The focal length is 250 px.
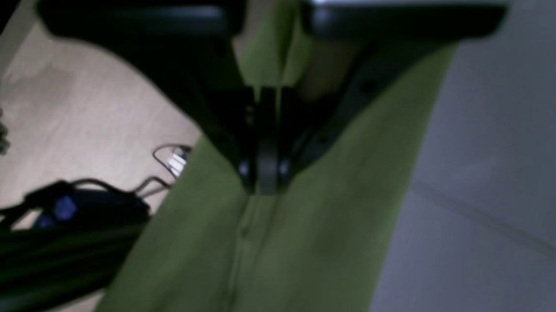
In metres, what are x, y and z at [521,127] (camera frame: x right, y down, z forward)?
(0.143, -0.017, 0.157)

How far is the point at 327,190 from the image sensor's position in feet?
0.499

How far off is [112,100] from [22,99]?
0.518m

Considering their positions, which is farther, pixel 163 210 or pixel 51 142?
pixel 51 142

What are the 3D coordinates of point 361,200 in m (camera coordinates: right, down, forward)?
(0.050, 0.027, 0.151)

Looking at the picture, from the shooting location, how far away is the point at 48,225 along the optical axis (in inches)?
10.47

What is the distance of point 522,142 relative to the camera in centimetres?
15.7

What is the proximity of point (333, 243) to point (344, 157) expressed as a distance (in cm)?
5.3

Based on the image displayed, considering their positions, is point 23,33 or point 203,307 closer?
point 203,307

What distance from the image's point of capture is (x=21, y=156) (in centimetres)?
115.6

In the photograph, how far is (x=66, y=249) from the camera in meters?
0.250

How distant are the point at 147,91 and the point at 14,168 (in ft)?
2.353

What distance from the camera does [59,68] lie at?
3.946 feet

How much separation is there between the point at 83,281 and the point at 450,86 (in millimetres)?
357

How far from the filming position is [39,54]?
125.0cm

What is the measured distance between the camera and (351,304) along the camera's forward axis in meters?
0.154

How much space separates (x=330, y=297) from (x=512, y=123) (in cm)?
14.9

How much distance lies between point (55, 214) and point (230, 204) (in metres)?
0.238

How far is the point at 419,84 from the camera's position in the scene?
15.3 centimetres

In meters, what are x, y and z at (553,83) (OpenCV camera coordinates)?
(0.159, -0.042, 0.150)

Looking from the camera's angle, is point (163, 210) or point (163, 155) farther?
point (163, 155)
